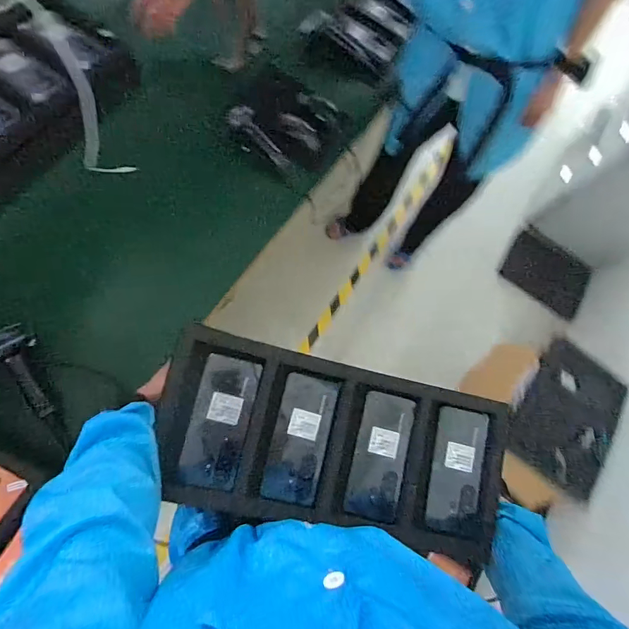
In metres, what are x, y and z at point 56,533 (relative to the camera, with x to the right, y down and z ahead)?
(-0.210, 0.179, 0.318)

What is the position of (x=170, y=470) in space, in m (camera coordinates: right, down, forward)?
(-0.183, 0.198, 0.497)

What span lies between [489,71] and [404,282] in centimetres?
86.4

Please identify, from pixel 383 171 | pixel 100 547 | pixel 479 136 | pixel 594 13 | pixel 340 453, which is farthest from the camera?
pixel 383 171

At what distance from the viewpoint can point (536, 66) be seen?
94.7 cm

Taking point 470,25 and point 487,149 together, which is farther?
point 487,149

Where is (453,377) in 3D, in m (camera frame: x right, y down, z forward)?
(0.558, 0.254, 1.582)

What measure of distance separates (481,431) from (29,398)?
28.72 inches

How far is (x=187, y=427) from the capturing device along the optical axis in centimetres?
51.2

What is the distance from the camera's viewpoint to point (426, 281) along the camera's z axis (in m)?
1.643

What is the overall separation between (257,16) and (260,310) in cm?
93.9

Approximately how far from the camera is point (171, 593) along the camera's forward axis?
0.319 metres

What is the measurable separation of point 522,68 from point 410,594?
1.106 meters

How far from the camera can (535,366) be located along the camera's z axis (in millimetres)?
1195

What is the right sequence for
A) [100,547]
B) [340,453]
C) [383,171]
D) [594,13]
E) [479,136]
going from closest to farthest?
[100,547], [340,453], [594,13], [479,136], [383,171]

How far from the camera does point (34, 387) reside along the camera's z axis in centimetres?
67.2

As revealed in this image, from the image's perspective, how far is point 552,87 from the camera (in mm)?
976

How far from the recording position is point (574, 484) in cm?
112.4

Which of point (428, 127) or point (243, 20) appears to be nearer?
point (243, 20)

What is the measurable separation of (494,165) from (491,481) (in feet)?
3.356

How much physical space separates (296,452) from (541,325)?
1471 millimetres

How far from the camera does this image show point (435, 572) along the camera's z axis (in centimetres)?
38.9

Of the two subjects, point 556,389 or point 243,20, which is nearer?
point 243,20
